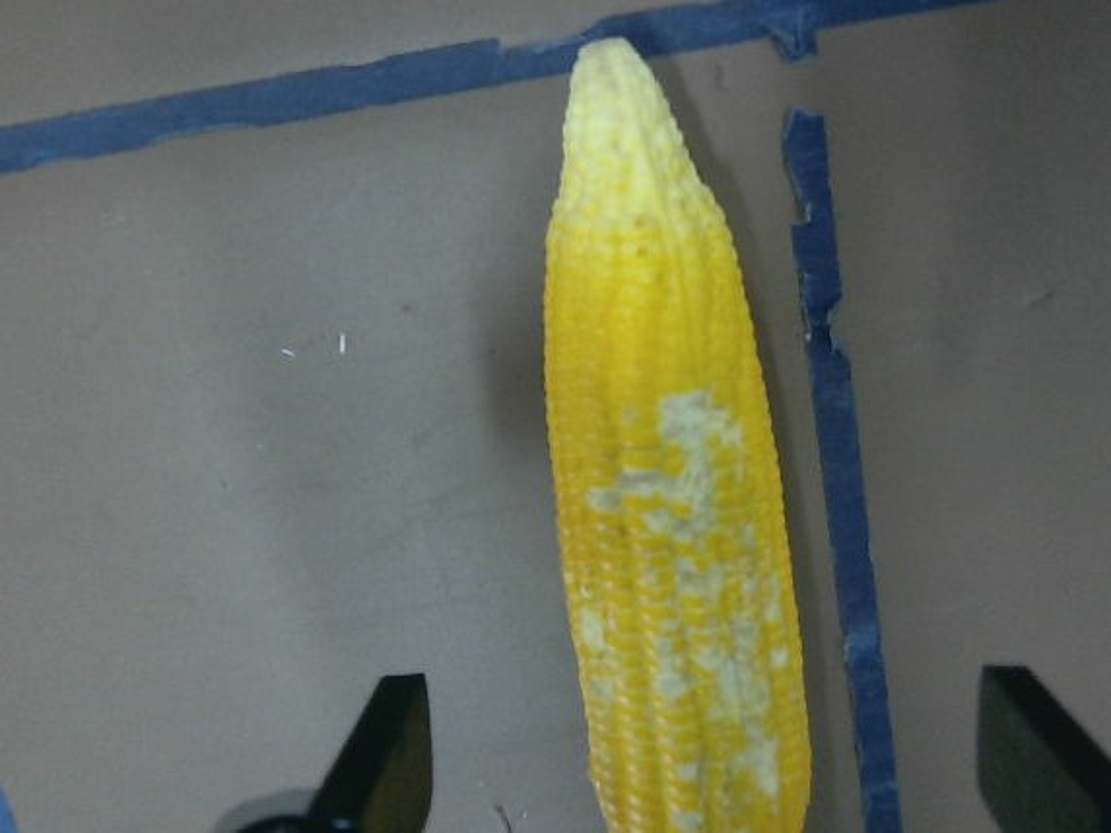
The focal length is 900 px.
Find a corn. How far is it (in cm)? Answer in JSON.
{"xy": [671, 523], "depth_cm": 16.9}
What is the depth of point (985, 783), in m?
0.14
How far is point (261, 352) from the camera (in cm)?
21.2
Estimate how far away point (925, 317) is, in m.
0.21
